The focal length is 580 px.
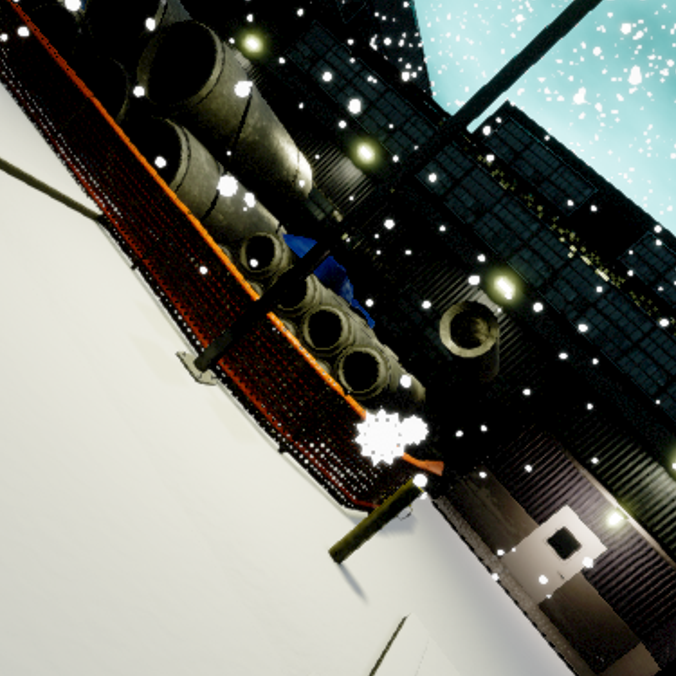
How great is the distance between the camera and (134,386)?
19.3 ft

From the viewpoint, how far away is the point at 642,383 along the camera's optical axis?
14850mm

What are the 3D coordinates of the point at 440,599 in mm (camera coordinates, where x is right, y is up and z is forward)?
(1618, -4149, 9194)

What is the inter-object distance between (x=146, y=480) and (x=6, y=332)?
175 cm

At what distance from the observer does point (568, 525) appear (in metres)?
16.4

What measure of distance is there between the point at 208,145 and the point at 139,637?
10870 millimetres

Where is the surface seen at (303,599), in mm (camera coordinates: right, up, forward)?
(-329, -2446, 5376)

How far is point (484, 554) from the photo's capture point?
1532cm

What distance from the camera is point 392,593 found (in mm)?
7519

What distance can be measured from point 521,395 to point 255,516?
11119 mm

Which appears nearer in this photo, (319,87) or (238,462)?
(238,462)

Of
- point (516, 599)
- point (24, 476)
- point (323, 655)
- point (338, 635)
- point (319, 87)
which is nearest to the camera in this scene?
point (24, 476)

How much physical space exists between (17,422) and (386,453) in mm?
3406

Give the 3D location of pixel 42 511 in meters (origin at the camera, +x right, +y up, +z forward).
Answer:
(-1.91, -1.12, 3.65)

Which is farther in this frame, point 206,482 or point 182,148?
point 182,148

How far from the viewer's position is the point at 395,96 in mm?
18112

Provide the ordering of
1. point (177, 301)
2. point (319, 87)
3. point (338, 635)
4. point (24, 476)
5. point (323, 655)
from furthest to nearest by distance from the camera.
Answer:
point (319, 87)
point (177, 301)
point (338, 635)
point (323, 655)
point (24, 476)

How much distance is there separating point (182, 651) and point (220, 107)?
10410mm

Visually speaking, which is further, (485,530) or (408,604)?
(485,530)

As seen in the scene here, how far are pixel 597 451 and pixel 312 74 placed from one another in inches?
566

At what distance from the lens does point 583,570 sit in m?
16.0

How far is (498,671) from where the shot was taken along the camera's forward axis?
29.0 feet

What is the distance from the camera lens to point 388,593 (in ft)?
24.3
